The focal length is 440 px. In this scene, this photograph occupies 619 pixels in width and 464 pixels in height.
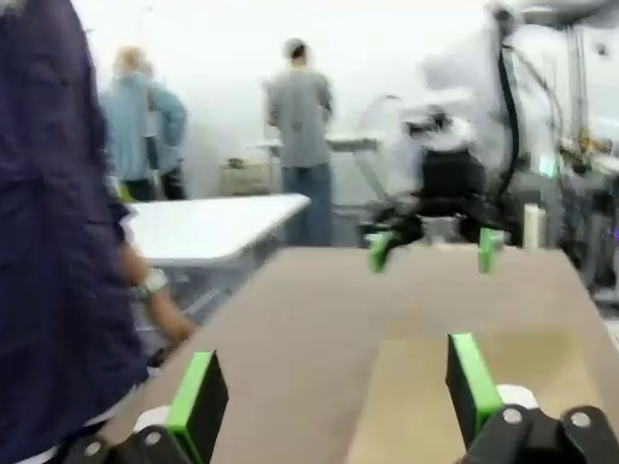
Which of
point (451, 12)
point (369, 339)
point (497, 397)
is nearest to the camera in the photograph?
point (497, 397)

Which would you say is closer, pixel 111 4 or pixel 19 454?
pixel 19 454

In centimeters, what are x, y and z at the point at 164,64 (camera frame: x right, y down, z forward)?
(-148.7, -170.0, 407.8)

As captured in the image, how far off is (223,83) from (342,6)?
4.388 ft

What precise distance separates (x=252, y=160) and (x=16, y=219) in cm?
384.1

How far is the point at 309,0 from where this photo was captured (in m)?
3.49

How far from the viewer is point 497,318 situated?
0.58 meters

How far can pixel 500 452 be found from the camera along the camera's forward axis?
86mm

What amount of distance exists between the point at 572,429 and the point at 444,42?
379.5 centimetres

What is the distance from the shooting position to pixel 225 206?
1.44 metres

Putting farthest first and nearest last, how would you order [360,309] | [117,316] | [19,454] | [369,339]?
[360,309]
[369,339]
[117,316]
[19,454]

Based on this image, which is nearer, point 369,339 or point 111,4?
point 369,339

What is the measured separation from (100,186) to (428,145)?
400 mm

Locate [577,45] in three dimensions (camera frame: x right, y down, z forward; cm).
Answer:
(165.3, -116.9, 218.7)

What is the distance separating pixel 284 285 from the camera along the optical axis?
2.529ft

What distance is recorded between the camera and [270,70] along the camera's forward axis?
3819 millimetres

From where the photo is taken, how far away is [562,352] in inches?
14.14

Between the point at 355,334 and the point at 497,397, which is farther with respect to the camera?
the point at 355,334

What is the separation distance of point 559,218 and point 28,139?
2.22m

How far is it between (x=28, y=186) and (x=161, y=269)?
0.64 m

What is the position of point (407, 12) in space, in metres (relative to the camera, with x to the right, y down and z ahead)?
(0.812, -1.861, 3.323)

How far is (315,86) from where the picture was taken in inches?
101.01

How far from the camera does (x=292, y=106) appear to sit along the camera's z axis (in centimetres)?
257.3
